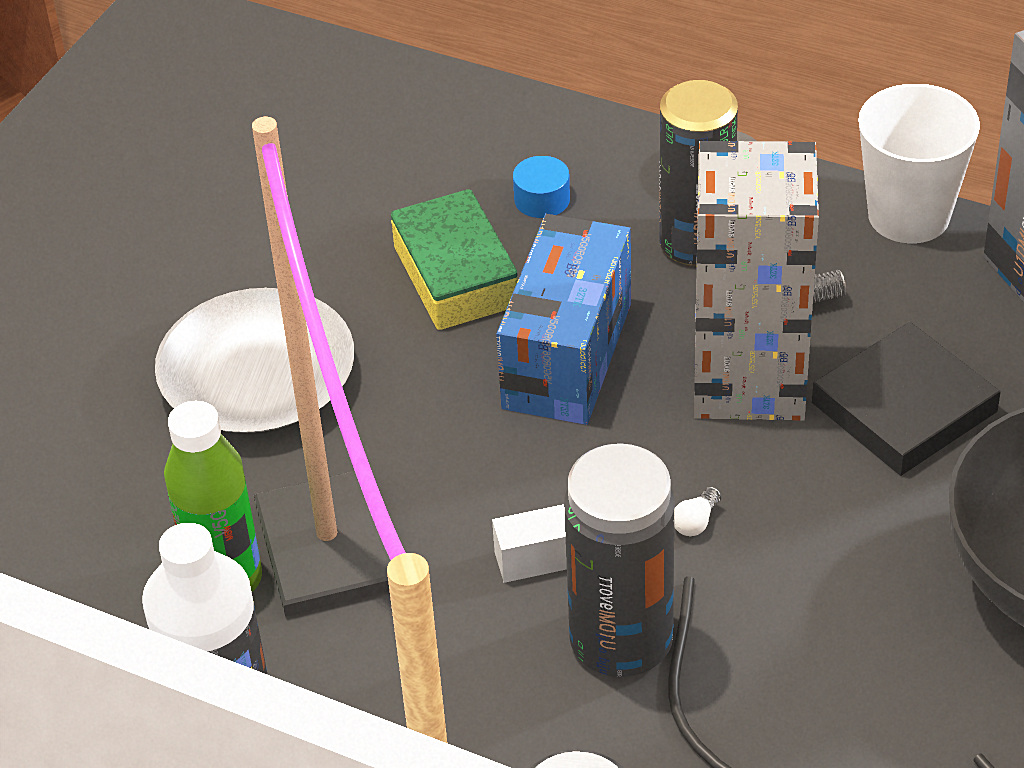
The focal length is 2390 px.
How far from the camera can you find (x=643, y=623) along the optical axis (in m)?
1.424

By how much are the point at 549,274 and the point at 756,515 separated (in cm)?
21.4

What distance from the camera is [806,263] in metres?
1.498

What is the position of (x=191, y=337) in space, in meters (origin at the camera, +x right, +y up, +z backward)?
(-0.223, 0.032, -1.662)

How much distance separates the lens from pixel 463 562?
5.029 feet

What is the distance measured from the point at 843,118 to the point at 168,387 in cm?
173.5

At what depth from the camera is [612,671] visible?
57.31 inches

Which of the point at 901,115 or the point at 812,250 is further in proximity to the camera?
the point at 901,115

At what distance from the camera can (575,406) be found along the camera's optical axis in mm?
1599

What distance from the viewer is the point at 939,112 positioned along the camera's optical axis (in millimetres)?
1706

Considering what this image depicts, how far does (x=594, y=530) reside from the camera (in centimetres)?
137.0

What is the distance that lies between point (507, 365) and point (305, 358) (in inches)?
8.45

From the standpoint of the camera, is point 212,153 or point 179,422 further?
point 212,153

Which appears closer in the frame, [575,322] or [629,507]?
[629,507]

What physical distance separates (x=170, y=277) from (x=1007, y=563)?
0.630 meters

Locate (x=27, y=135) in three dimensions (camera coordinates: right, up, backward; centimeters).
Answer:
(-37.3, 19.1, -184.1)

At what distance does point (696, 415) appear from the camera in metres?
1.606
